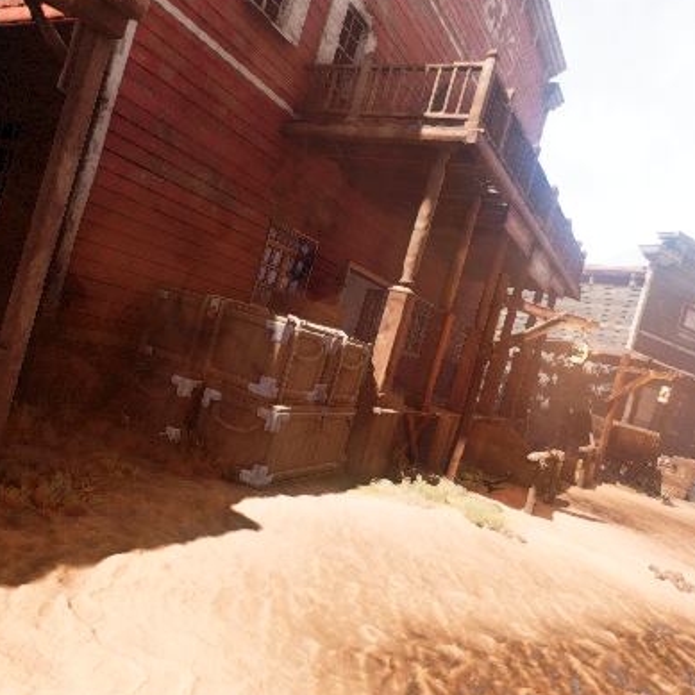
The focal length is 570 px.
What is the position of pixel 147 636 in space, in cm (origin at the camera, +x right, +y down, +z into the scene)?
(-103, 149, 297)

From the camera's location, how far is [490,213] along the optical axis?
34.5 feet

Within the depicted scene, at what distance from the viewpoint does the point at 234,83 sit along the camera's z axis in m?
8.00

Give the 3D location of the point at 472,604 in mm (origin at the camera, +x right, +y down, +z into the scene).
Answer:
(992, 2035, 4528)

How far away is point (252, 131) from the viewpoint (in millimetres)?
8508

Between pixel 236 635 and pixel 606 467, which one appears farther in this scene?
pixel 606 467

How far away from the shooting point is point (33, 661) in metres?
2.56

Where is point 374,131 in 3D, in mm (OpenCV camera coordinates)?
(388, -3092, 8155)

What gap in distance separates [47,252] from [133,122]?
3.20 m

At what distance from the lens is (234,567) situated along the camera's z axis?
4.01m

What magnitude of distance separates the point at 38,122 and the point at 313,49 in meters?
4.40

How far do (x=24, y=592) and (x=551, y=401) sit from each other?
22.8 meters

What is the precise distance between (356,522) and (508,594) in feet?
5.26

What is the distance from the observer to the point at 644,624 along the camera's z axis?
5166mm

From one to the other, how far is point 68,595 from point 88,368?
4.61 m

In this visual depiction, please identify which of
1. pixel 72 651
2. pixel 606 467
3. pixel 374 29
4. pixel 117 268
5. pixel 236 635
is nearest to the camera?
pixel 72 651

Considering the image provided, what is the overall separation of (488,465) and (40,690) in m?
9.70

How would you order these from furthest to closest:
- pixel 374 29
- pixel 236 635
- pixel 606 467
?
1. pixel 606 467
2. pixel 374 29
3. pixel 236 635

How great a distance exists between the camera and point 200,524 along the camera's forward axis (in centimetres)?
463

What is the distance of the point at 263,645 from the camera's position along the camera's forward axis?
10.3ft

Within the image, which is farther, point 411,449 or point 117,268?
point 411,449

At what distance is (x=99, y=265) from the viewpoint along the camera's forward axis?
692 cm

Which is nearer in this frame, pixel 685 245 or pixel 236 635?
pixel 236 635
